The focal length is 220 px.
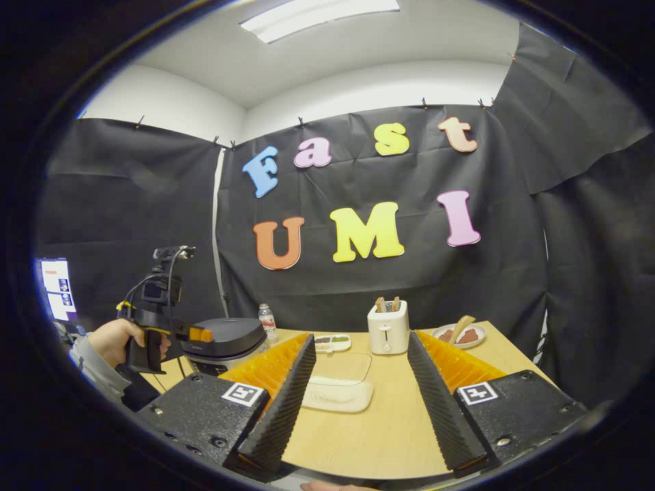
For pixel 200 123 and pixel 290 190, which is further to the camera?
pixel 200 123

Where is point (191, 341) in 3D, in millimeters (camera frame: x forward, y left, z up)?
(360, 300, -226)

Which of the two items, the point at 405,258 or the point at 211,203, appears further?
the point at 211,203

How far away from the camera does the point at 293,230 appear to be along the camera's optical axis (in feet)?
3.781

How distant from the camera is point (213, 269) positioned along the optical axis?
3.758 feet

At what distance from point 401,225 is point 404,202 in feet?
0.451

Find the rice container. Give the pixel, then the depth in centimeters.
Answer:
(338, 390), 46.1 centimeters

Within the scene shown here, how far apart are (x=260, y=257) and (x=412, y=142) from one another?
113.4 centimetres

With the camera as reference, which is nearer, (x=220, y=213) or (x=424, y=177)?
(x=424, y=177)

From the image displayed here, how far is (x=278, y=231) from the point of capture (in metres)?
1.160

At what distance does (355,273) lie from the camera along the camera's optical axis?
1.063 metres

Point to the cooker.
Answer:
(226, 339)

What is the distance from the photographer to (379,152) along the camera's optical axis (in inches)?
44.67

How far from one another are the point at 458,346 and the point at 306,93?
7.723 ft

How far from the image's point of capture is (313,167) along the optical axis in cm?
119.5

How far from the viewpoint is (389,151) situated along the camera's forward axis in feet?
3.660

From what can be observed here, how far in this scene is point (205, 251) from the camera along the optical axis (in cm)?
115.9

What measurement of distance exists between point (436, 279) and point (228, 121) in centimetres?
241.6

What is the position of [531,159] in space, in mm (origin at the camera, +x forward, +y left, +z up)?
(683, -1037, 537)
